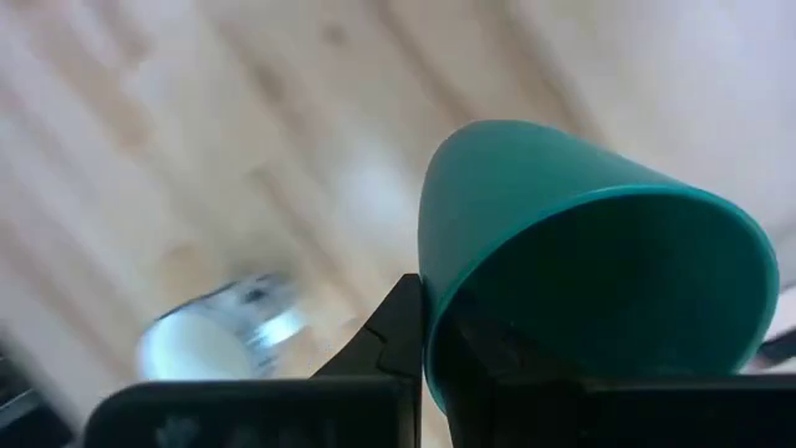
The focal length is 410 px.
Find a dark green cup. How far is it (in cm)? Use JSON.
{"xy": [598, 254], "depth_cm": 13.9}
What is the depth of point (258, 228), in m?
0.357
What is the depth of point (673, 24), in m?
0.290
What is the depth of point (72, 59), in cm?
34.4
